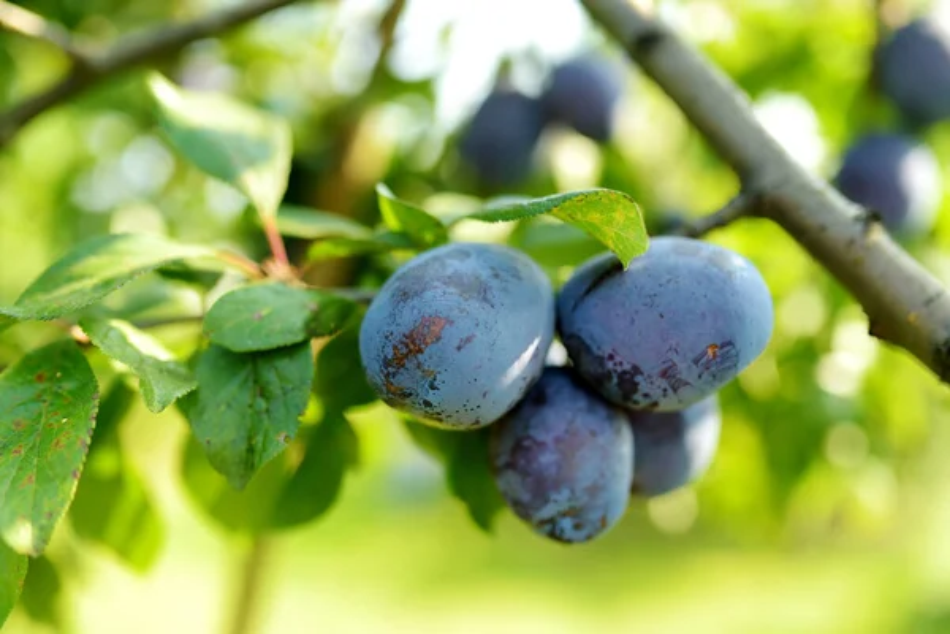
Input: Could you estimate how much farther the green leaf at (116, 492) is from the camera than the plum at (664, 322) in cm?
Output: 7.3
Input: Estimate, in the real 3D scene, the distance from the leaf with serrated edge at (585, 216) to the point at (697, 379). Use cm.
Output: 4.5
Input: From the camera, how far is the leaf with serrated edge at (585, 216) in cm?
Output: 29.3
Input: Please give distance of the point at (201, 137) from the green leaf at (116, 492). Use cm.
Output: 9.6
Input: Compared with the point at (201, 137), is the twig at (721, 216) closer to the camera? Reply YES or NO.
Output: YES.
Input: What's the camera's distance to the plum cluster at (588, 403) in cm?
Output: 32.6
Input: Please report the distance between the lens and the point at (648, 352). Use cm.
Output: 30.9
